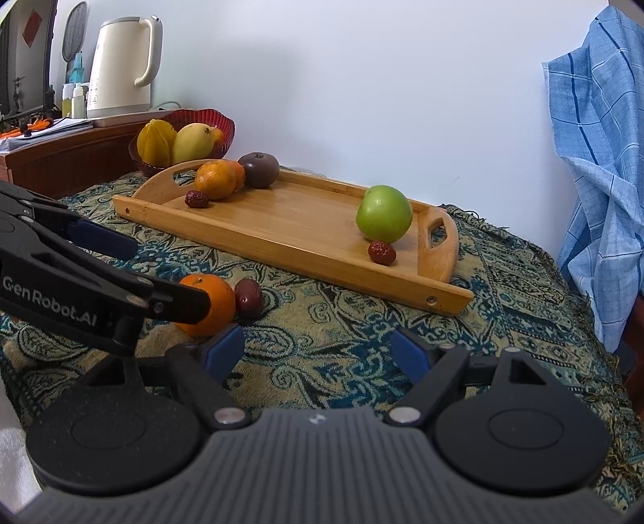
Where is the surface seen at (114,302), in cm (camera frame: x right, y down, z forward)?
(-6.9, 1.5, 8.3)

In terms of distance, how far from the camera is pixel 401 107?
566 millimetres

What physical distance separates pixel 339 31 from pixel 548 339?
683mm

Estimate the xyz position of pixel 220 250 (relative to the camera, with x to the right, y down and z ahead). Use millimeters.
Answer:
(-91, -7, 266)

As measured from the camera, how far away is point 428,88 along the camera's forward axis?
0.529 m

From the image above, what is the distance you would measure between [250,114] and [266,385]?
68.9cm

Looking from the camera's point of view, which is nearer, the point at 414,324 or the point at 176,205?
the point at 414,324

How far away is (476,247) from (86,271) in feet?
1.373

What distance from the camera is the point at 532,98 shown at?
452 millimetres

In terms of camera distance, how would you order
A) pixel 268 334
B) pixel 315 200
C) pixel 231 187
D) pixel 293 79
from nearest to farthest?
pixel 268 334 → pixel 231 187 → pixel 315 200 → pixel 293 79

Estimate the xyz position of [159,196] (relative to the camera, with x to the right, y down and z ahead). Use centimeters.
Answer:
(-19.6, -7.5, 32.5)

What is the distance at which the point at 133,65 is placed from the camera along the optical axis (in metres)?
0.456

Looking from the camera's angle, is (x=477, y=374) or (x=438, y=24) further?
(x=438, y=24)

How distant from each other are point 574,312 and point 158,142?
680 millimetres

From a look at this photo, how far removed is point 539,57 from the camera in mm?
399

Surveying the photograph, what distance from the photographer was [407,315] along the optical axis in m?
0.220

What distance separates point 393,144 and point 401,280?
0.476 metres

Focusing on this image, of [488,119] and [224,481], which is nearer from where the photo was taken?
[224,481]

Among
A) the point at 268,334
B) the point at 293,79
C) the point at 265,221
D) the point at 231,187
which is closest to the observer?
the point at 268,334

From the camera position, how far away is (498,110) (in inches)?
19.49

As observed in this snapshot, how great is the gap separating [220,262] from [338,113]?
504mm

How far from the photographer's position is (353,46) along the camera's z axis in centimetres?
53.7

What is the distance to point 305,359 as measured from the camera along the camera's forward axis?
174 mm
